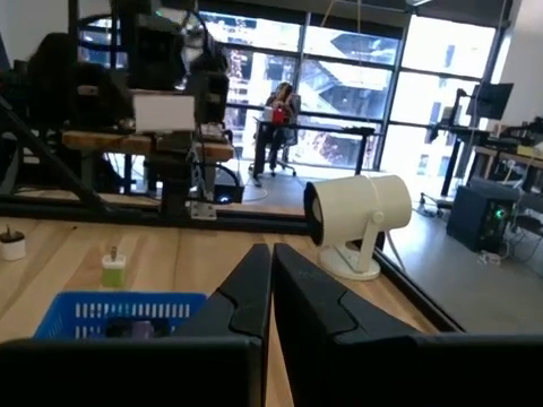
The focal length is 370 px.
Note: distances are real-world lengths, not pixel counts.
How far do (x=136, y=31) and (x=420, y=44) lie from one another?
4.430m

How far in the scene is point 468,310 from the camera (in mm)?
2239

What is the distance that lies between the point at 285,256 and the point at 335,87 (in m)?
4.417

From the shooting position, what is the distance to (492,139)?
3410mm

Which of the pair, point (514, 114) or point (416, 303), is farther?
point (514, 114)

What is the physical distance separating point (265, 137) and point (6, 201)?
3397 millimetres

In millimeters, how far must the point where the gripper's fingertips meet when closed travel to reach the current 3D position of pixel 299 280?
29

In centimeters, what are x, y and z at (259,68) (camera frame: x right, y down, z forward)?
(-13.9, -150.7, 409.5)

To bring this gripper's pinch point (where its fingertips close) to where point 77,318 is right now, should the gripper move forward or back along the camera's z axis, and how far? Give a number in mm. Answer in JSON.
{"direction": "forward", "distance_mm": 251}

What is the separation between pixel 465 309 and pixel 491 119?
6.442 ft

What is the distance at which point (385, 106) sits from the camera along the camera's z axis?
4345 mm

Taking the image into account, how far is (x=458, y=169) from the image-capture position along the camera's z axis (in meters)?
3.784

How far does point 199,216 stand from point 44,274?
30.2 centimetres

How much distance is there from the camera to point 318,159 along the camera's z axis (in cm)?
429.9

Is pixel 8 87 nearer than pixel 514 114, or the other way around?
pixel 8 87

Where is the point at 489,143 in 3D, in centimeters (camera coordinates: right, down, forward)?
(192.9, -53.9, 341.6)

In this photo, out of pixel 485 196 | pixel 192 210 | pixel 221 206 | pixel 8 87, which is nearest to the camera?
pixel 192 210

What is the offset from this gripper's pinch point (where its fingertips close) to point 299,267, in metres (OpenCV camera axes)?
(0.005, -0.002, -0.022)

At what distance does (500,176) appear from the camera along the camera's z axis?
3.508m

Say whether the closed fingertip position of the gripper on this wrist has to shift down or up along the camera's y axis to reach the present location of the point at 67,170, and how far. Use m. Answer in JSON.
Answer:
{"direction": "up", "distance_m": 0.080}

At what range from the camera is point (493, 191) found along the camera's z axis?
312.1 centimetres

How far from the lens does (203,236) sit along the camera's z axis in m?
0.690

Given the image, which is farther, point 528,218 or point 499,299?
point 528,218

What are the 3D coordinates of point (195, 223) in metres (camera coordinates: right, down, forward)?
(-0.151, 0.039, 0.716)

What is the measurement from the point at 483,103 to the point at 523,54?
35.60 inches

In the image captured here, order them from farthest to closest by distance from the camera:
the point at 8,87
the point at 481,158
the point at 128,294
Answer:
the point at 481,158 > the point at 8,87 > the point at 128,294

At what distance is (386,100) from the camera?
4.326 metres
